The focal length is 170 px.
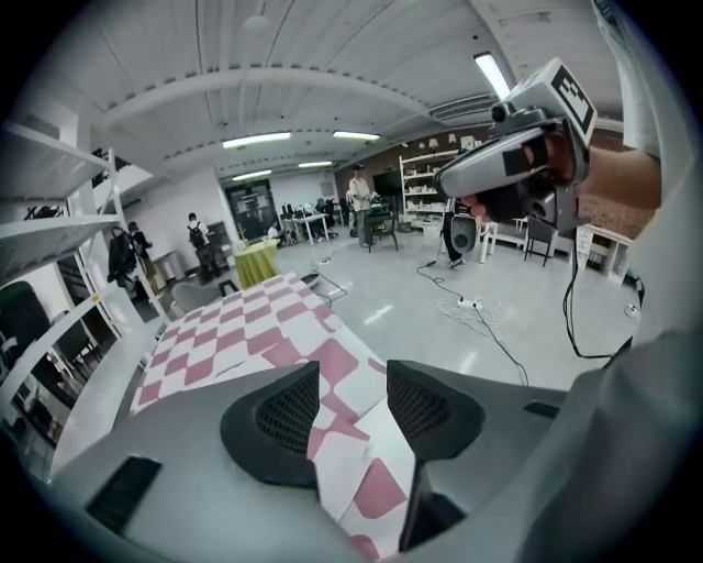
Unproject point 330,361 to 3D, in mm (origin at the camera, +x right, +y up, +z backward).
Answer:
(-41, -144, -277)

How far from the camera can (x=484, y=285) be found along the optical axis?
1.619m

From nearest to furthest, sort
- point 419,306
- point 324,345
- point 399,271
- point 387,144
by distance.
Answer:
point 324,345
point 419,306
point 399,271
point 387,144

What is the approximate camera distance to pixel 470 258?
90.28 inches

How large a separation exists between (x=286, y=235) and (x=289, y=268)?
2486mm

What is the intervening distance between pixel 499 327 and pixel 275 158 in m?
6.338

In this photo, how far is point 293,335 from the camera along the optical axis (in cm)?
34.8

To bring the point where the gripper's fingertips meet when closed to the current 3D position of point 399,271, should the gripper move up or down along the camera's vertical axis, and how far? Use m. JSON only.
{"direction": "up", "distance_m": 0.186}

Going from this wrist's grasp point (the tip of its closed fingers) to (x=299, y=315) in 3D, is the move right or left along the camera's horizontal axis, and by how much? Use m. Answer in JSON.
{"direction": "left", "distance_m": 0.147}

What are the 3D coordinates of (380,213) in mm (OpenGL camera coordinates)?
(535, 1284, -3045)

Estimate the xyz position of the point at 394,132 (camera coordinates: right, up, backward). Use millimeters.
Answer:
(1167, 4114, -3628)

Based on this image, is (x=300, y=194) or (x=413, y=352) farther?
(x=300, y=194)

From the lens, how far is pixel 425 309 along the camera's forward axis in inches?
59.19

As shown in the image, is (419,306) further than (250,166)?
No

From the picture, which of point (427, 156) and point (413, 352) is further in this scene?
point (427, 156)

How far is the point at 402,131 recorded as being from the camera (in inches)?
139.60

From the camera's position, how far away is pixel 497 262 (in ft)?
6.707

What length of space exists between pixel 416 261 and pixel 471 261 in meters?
0.866

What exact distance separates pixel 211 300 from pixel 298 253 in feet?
10.077

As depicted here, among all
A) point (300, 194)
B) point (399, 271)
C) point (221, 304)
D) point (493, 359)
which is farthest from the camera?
point (300, 194)

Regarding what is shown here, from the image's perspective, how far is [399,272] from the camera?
7.450ft

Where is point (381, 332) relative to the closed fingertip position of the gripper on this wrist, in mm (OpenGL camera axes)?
(237, -391, -1249)

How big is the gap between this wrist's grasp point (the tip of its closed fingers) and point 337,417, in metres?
0.158

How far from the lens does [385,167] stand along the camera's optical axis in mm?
4487

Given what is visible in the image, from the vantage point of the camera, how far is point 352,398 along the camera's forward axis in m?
0.211

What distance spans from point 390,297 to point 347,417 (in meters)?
1.651

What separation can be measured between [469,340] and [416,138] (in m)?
4.976
